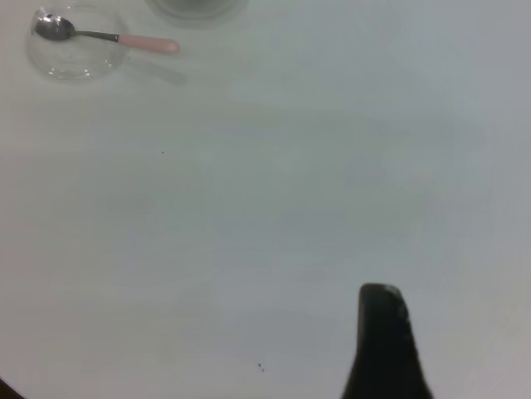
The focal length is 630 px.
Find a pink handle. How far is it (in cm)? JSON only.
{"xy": [160, 46], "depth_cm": 56.3}
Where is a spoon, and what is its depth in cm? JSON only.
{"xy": [55, 28], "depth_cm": 56.2}
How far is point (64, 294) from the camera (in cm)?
45.7
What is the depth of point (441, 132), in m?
0.538
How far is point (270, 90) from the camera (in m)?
0.548
